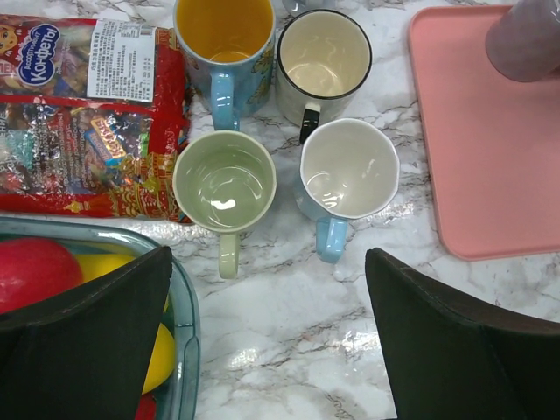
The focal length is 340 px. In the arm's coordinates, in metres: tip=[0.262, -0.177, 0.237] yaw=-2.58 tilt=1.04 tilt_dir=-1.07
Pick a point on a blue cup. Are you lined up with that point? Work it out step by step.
Blue cup: pixel (224, 35)
Going straight down, the gripper lands at: (255, 264)
Offset right in the picture ≈ -0.033 m
Offset up in the picture ≈ 0.211 m
Picture right, in the arm's axes = (cos(yaw), sin(yaw)) = (cos(-2.58), sin(-2.58)) = (-0.846, -0.533)
Picture up, in the arm's axes = (-sin(yaw), cos(yaw)) = (0.533, -0.846)
Move = offset right × picture right + offset up × picture up = -0.033 × (-0.846, -0.533) + 0.211 × (0.533, -0.846) = (0.140, -0.161) m
Goal = tip + move = (0.262, -0.177) + (0.140, -0.161) = (0.402, -0.338) m
Distance to move = √(0.140² + (-0.161)²) = 0.213 m
Lined up (within 0.02 m)? 0.213 ≥ 0.02, so no
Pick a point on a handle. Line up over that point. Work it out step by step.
Handle: pixel (329, 242)
Going straight down, the gripper lands at: (255, 264)
Offset right in the picture ≈ 0.057 m
Offset up in the picture ≈ 0.016 m
Picture right, in the arm's axes = (cos(yaw), sin(yaw)) = (cos(-2.58), sin(-2.58)) = (-0.846, -0.533)
Picture up, in the arm's axes = (-sin(yaw), cos(yaw)) = (0.533, -0.846)
Move = offset right × picture right + offset up × picture up = 0.057 × (-0.846, -0.533) + 0.016 × (0.533, -0.846) = (-0.040, -0.044) m
Goal = tip + move = (0.262, -0.177) + (-0.040, -0.044) = (0.222, -0.221) m
Distance to move = √((-0.040)² + (-0.044)²) = 0.059 m
Already lined up (within 0.02 m)? 0.059 ≥ 0.02, so no
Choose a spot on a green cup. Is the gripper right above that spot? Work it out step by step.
Green cup: pixel (224, 174)
Going straight down, the gripper lands at: (255, 264)
Offset right in the picture ≈ -0.034 m
Offset up in the picture ≈ 0.097 m
Picture right, in the arm's axes = (cos(yaw), sin(yaw)) = (cos(-2.58), sin(-2.58)) = (-0.846, -0.533)
Picture up, in the arm's axes = (-sin(yaw), cos(yaw)) = (0.533, -0.846)
Move = offset right × picture right + offset up × picture up = -0.034 × (-0.846, -0.533) + 0.097 × (0.533, -0.846) = (0.080, -0.064) m
Goal = tip + move = (0.262, -0.177) + (0.080, -0.064) = (0.342, -0.241) m
Distance to move = √(0.080² + (-0.064)²) = 0.102 m
Lined up (within 0.02 m)? 0.102 ≥ 0.02, so no
